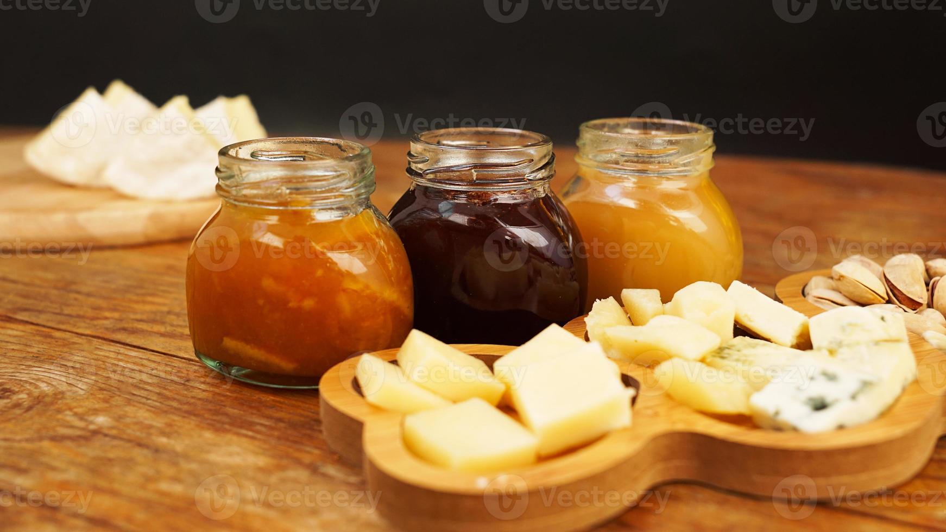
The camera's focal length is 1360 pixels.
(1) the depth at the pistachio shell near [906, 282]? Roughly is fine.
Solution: 44 cm from the camera.
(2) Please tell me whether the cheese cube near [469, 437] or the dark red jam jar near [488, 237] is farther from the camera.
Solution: That would be the dark red jam jar.
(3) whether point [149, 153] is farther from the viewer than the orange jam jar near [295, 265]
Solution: yes
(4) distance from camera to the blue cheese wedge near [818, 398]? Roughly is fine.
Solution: 34 cm from the camera.
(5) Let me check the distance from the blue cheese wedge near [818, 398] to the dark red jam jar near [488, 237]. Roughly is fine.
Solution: About 10 cm, straight-line.
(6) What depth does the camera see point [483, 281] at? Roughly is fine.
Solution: It's about 39 cm away.
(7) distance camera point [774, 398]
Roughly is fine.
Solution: Roughly 34 cm.
